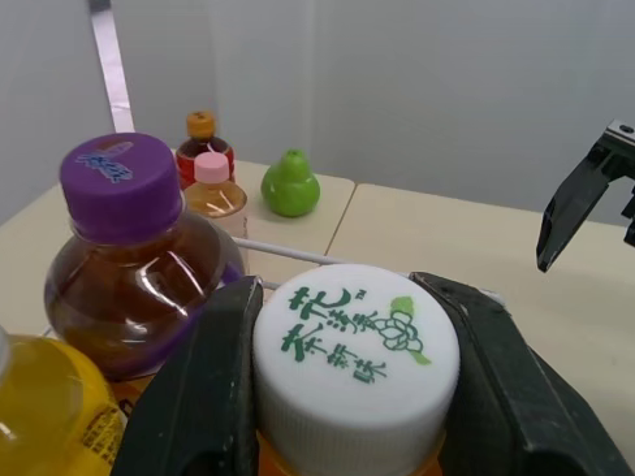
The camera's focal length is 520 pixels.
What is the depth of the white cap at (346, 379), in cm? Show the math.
Actual span ≈ 2.7 cm
Opposite edges: (255, 379), (456, 379)
Span in pixels = 456 - 255 = 201 px
Distance from the camera = focal length · actual span / span in pixels = 520 · 2.7 / 201 = 7.0 cm
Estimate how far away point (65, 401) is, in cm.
11.5
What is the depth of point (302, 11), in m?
0.90
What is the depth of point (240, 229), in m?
0.48
